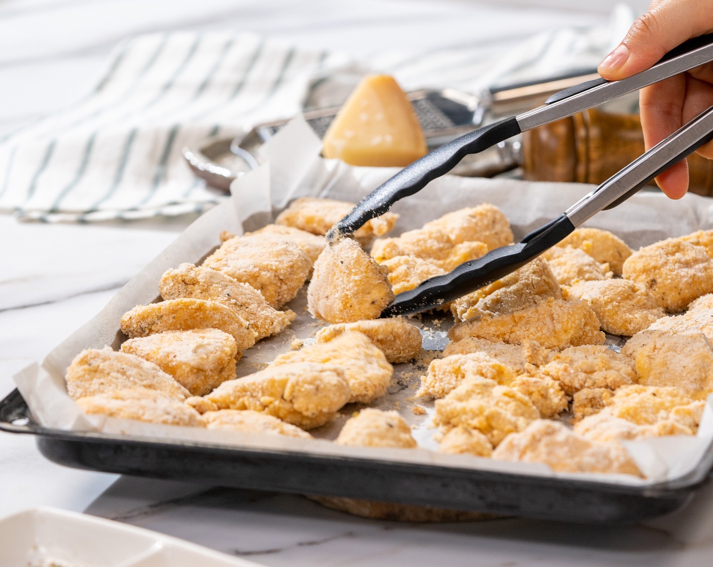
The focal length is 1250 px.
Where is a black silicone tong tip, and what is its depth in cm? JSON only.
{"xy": [422, 173], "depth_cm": 50.2}
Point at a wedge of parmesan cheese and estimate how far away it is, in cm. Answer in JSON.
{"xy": [375, 127], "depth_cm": 70.6}
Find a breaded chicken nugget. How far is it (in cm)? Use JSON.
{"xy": [537, 326], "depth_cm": 50.2}
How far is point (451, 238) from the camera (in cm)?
59.2
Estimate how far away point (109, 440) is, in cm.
41.3
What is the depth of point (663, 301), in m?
0.545
